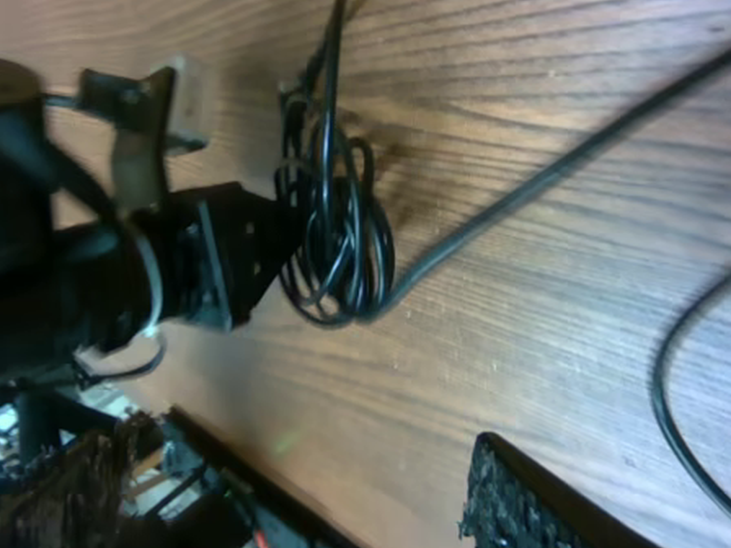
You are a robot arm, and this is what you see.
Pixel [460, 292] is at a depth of 11 inches.
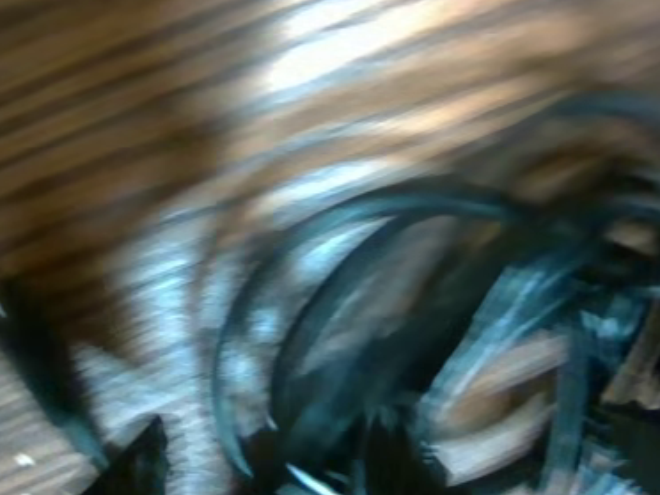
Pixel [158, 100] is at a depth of 3 inches.
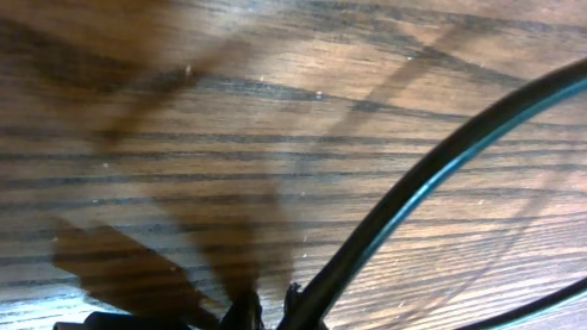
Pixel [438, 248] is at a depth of 5 inches.
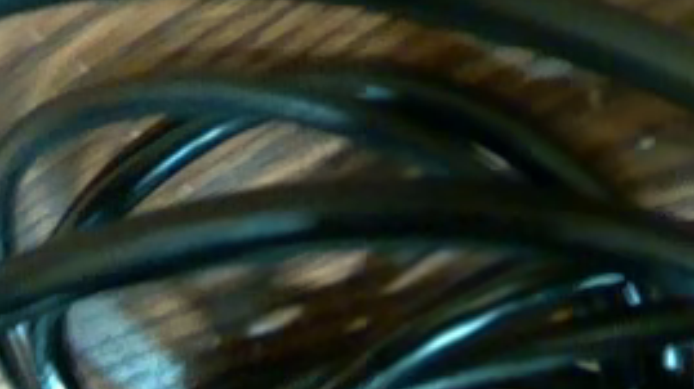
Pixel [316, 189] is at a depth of 3 inches.
